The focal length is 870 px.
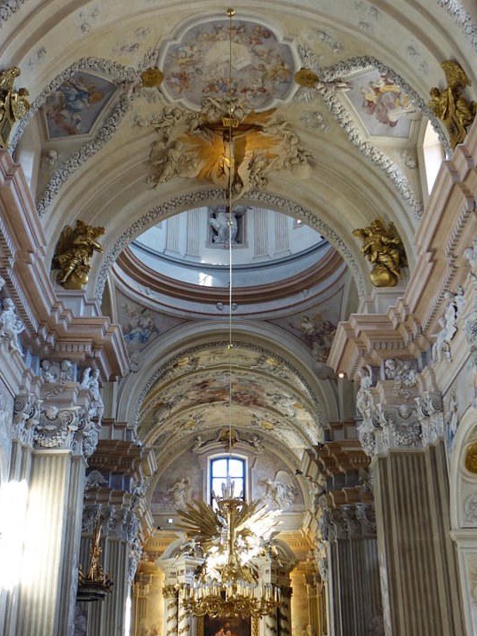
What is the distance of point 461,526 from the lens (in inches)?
498

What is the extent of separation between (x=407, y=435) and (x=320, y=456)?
8362 mm

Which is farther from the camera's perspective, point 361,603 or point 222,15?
point 361,603

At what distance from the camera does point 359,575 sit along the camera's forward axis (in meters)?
20.3

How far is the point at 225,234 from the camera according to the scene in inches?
1045

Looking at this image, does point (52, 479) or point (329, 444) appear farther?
point (329, 444)

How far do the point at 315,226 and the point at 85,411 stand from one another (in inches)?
228

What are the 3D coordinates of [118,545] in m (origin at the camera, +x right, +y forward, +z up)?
(-2.97, 21.25, -5.64)

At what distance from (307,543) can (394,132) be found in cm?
2064

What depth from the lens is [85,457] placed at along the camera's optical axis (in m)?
14.8

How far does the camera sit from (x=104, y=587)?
16.8 m

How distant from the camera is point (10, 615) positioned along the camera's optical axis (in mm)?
12514

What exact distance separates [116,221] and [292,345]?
9.04m

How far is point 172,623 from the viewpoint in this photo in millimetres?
30982

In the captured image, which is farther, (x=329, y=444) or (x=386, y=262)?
(x=329, y=444)

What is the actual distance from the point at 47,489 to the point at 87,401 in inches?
68.6

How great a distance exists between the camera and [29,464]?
13.8 meters

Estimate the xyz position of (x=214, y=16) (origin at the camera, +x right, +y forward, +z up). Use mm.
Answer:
(-371, 13678, 4641)

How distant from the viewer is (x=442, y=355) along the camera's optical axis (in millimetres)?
13168

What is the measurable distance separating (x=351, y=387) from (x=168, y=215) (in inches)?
320

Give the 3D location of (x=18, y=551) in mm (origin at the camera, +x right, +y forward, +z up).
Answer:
(-3342, 13024, -3538)

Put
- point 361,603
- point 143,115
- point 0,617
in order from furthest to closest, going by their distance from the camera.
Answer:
point 361,603
point 143,115
point 0,617

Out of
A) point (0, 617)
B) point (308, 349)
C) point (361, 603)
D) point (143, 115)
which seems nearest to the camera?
point (0, 617)
